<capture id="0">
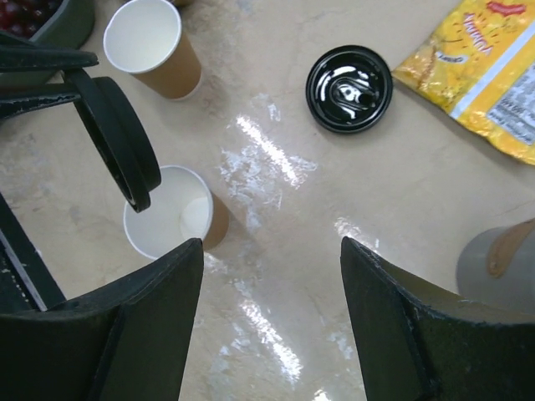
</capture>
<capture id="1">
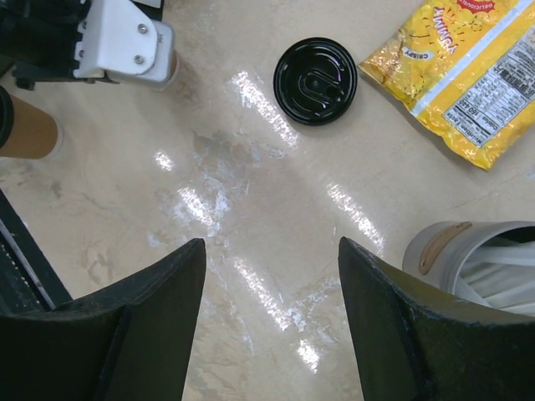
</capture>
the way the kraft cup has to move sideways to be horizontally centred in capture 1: left.
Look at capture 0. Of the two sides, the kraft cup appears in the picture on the left.
